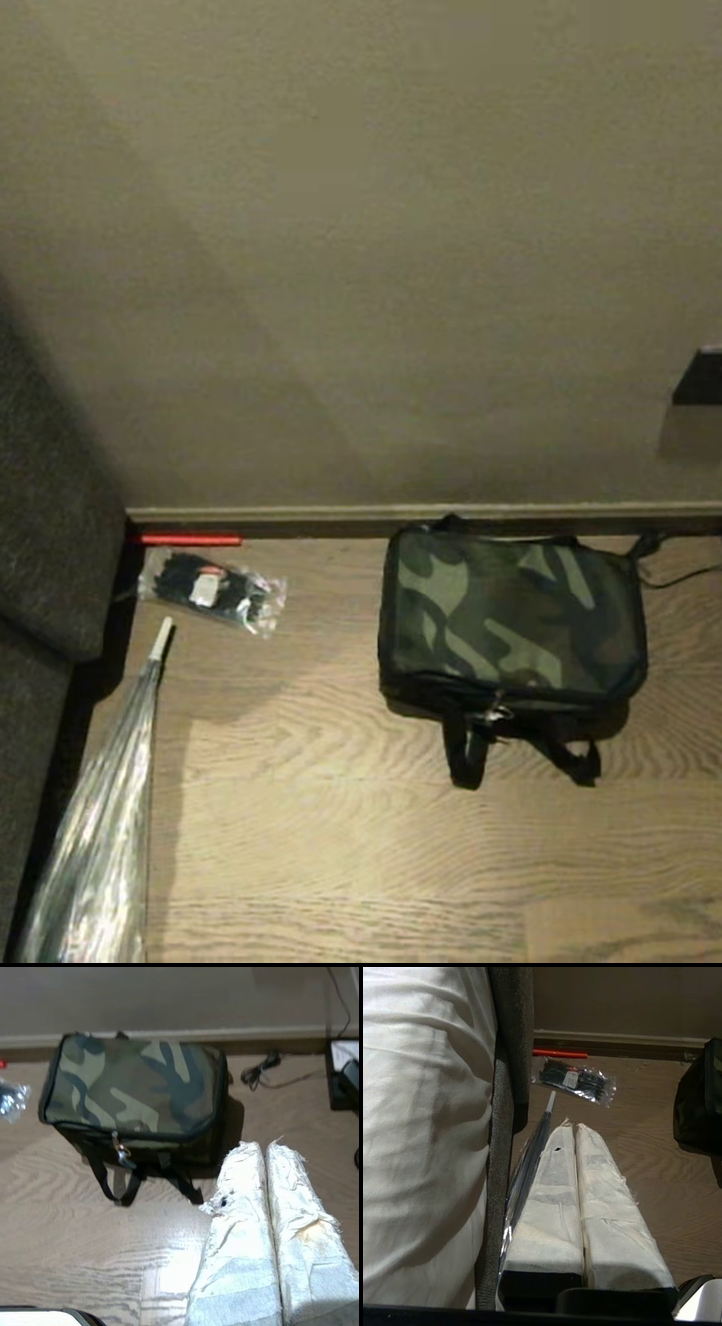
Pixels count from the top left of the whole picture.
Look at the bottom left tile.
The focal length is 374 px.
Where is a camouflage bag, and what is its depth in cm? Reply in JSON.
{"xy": [136, 1090], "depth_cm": 65.9}
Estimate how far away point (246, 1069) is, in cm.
87.6
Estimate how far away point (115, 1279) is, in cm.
70.6
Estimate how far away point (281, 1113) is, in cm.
83.4
